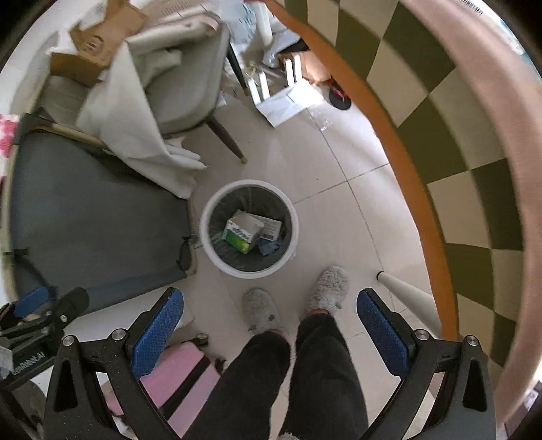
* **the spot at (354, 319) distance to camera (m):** 0.726
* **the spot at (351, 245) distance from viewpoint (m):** 0.732
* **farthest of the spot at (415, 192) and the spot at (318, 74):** spot at (318, 74)
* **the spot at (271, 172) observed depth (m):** 0.772
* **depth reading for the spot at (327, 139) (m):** 0.743
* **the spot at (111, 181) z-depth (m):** 0.419
